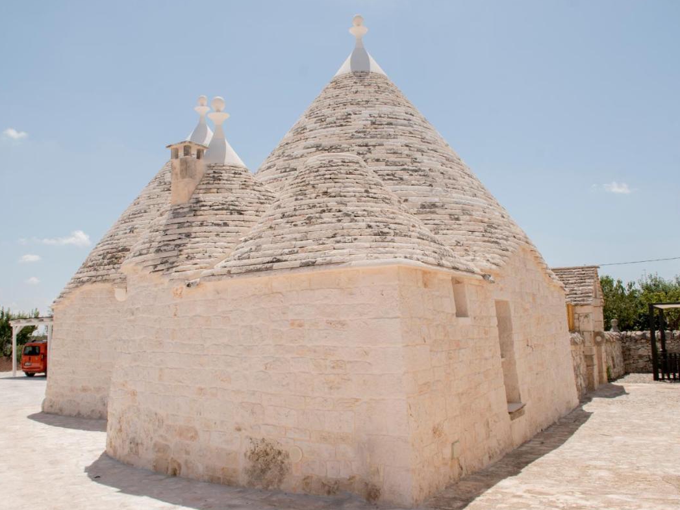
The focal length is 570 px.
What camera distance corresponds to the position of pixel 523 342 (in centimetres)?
955

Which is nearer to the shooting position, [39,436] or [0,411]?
[39,436]

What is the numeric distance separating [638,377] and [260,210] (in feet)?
53.3

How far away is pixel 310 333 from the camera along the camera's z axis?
6.09m

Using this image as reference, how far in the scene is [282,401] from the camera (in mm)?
6182

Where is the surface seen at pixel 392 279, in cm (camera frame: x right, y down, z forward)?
(53, 25, 578)

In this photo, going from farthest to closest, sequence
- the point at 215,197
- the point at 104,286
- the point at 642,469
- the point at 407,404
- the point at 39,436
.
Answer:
the point at 104,286 > the point at 39,436 > the point at 215,197 > the point at 642,469 > the point at 407,404

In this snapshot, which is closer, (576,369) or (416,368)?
(416,368)

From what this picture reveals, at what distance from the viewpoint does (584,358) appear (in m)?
15.7

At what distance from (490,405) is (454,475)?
61.5 inches

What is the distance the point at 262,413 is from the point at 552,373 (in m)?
6.80

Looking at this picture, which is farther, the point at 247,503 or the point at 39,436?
the point at 39,436

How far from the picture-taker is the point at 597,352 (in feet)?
54.8

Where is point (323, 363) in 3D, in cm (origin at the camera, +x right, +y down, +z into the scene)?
(-17, 113, 595)

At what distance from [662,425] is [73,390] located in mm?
11946

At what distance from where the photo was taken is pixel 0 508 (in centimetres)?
606

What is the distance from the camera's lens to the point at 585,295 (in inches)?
645

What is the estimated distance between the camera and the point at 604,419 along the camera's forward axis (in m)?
10.9

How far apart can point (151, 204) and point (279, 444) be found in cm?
852

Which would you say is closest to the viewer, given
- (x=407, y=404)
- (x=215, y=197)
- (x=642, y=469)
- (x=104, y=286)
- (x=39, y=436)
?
(x=407, y=404)

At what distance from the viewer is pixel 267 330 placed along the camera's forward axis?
6.41 metres

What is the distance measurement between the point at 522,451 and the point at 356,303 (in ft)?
13.4

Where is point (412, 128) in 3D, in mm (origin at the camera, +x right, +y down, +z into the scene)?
(1372, -2388, 10757)
